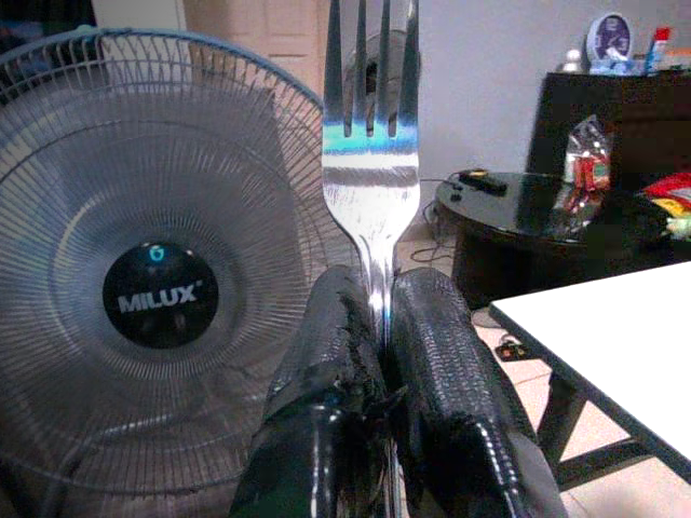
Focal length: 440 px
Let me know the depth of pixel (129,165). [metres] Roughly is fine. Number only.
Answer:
0.32
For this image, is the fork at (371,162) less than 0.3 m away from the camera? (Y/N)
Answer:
Y
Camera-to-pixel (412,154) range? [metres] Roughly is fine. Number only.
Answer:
0.11
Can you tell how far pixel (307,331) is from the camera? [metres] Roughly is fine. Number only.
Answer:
0.07
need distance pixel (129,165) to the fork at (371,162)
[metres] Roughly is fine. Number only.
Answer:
0.27
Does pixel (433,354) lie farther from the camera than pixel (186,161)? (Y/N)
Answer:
N
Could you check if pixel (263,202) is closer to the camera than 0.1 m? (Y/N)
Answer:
N
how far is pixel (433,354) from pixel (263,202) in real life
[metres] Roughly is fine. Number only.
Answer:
0.30
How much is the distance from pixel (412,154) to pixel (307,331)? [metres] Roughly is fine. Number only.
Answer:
0.06
